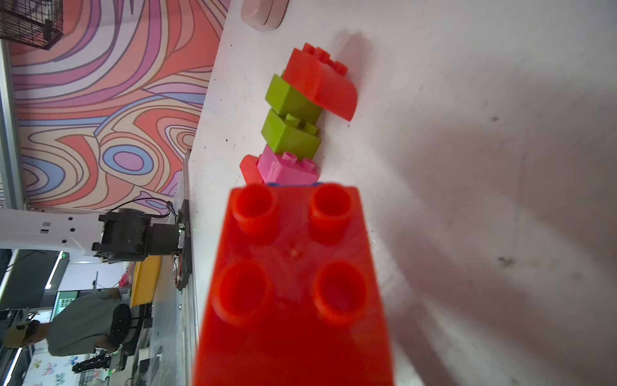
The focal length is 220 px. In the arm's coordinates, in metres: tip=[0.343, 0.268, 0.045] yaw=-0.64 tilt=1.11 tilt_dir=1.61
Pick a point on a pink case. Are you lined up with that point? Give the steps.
Pink case: at (263, 13)
Where the gripper would land if lowered straight down: (351, 307)
Gap right in the picture ≈ -0.072 m
Gap up in the picture ≈ 0.261 m
Picture right, in the arm's axes = (cos(yaw), sin(yaw)) = (cos(-0.64), sin(-0.64)) = (0.802, -0.597)
Picture up, in the arm's axes = (-sin(yaw), cos(yaw)) = (0.597, 0.802)
Move = gap right · picture right + gap up · picture up = -0.072 · (0.802, -0.597) + 0.261 · (0.597, 0.802) = (0.098, 0.252) m
New position = tip + move = (0.343, 0.268) + (0.098, 0.252) = (0.441, 0.520) m
Distance to move = √(0.098² + 0.252²) = 0.270 m
Lined up (within 0.02 m)? 0.270 ≥ 0.02, so no
